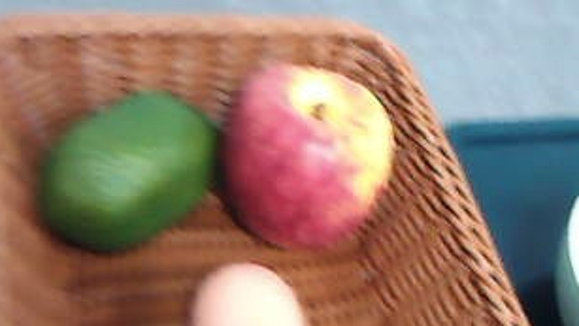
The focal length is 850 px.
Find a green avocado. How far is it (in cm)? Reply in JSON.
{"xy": [127, 172], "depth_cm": 32.8}
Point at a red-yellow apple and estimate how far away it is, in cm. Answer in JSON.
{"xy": [308, 147], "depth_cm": 33.5}
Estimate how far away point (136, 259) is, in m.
0.365
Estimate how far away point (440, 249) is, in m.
0.360
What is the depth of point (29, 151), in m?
0.356
